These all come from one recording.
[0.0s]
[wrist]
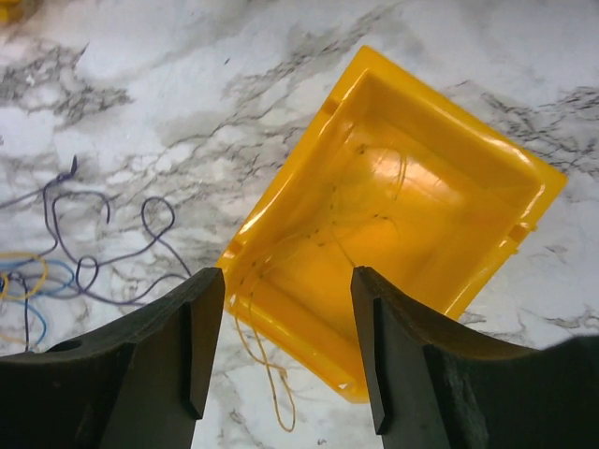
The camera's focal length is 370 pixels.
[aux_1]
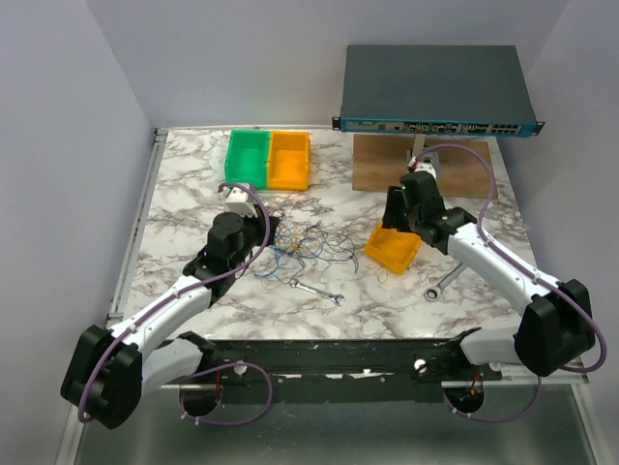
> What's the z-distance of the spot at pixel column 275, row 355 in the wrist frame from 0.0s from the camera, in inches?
11.1in
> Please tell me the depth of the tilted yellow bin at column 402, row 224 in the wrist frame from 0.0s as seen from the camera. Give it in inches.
10.2in
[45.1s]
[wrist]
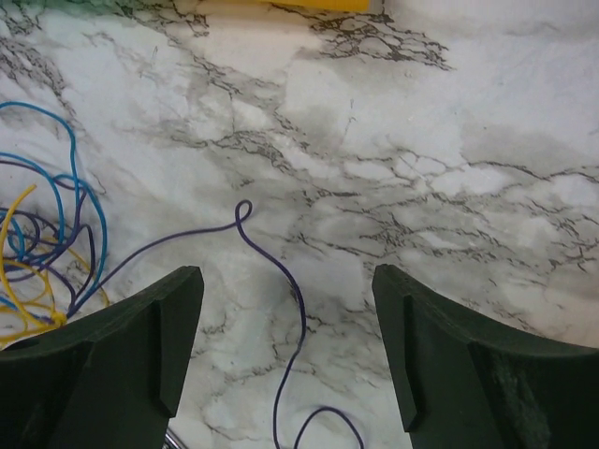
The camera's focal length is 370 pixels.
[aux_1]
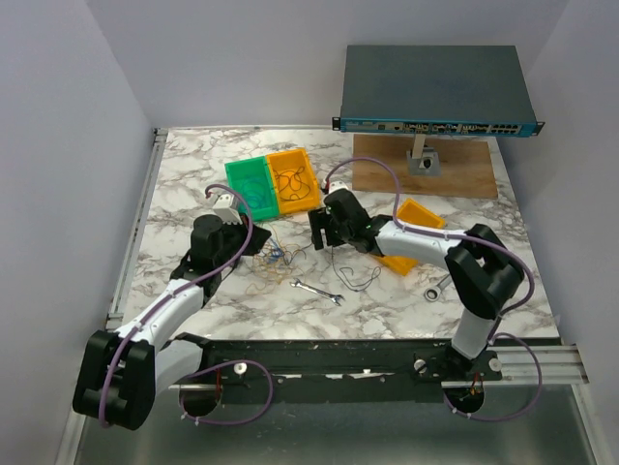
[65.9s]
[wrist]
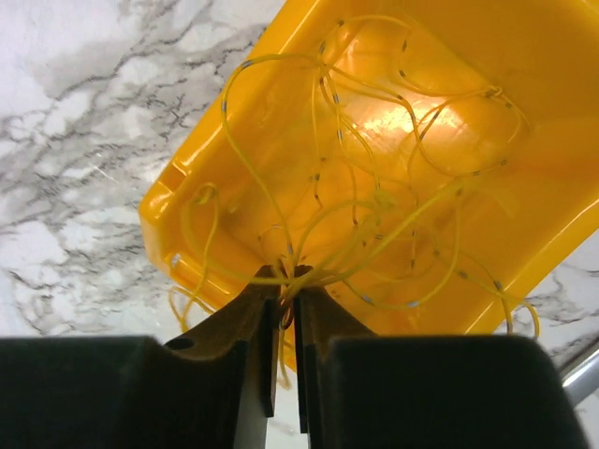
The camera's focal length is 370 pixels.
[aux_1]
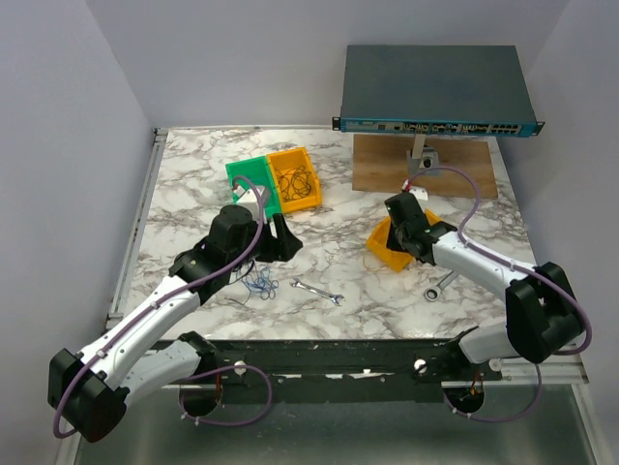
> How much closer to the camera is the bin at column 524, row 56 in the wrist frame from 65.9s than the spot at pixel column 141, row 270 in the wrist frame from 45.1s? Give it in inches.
2.8in
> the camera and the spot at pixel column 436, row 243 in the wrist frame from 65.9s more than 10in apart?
No
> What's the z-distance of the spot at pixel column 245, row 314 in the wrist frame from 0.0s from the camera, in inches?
9.5in
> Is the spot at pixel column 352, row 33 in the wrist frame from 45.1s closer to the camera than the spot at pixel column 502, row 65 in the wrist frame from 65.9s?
No
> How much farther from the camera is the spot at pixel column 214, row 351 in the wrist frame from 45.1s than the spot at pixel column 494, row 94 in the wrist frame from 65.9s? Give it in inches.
1.3in
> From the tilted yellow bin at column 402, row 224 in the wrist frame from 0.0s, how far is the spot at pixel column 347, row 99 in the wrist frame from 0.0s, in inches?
4.3in
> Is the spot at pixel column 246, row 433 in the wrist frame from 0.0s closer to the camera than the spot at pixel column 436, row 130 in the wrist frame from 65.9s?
No
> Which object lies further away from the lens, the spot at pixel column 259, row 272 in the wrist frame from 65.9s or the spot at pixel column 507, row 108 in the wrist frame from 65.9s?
The spot at pixel column 507, row 108 in the wrist frame from 65.9s
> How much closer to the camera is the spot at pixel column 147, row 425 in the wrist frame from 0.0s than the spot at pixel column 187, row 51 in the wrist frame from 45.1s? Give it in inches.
4.6in
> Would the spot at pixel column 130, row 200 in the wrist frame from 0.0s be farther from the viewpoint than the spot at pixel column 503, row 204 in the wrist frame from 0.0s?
Yes
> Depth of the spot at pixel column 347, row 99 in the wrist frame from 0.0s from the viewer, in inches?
7.3in
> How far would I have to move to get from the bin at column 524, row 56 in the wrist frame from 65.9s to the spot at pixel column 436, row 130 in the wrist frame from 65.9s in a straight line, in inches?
2.0in
